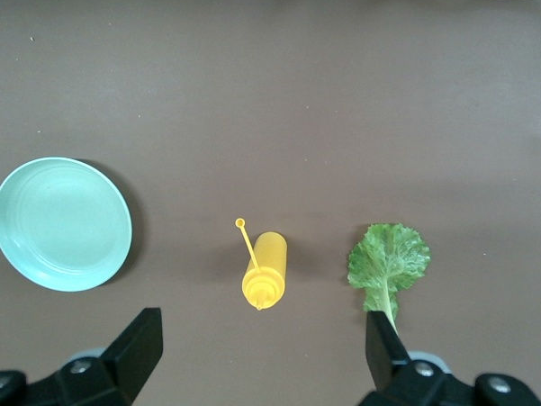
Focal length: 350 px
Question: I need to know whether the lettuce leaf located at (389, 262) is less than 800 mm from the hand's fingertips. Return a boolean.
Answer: True

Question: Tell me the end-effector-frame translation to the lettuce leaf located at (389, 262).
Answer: 157 mm right, 82 mm down and 330 mm forward

